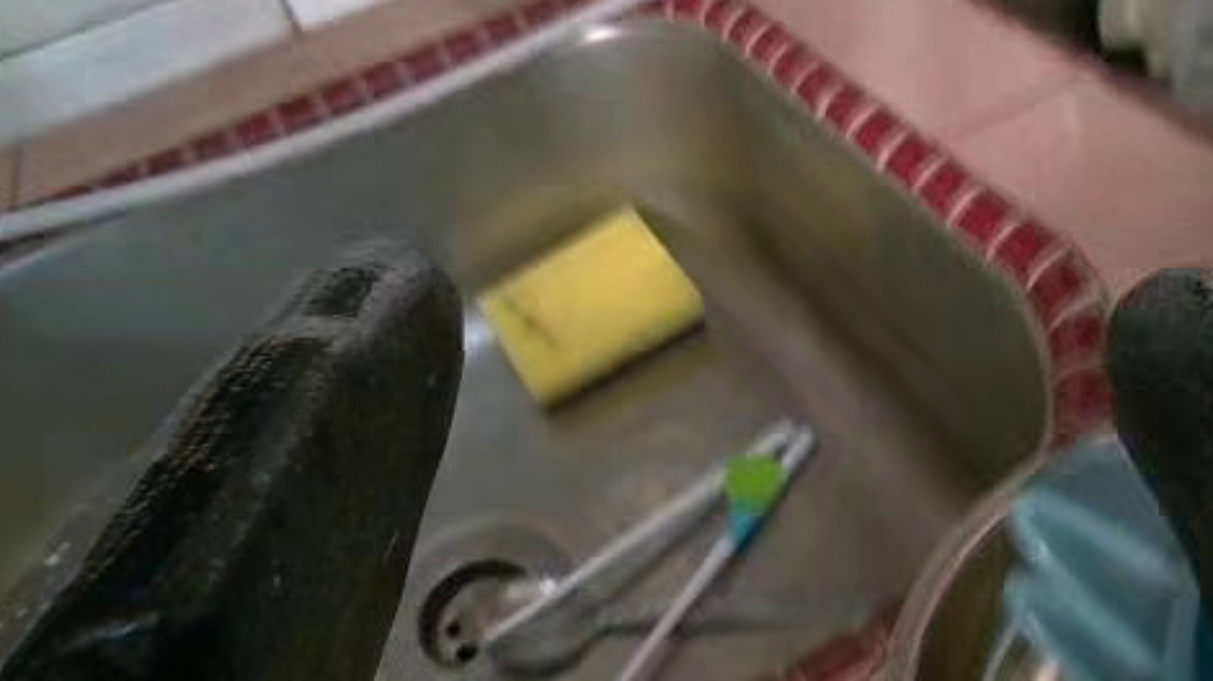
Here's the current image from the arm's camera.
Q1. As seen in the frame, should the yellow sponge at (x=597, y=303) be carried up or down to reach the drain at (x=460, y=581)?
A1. Down

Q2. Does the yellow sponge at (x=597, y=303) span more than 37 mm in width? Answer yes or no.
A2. Yes

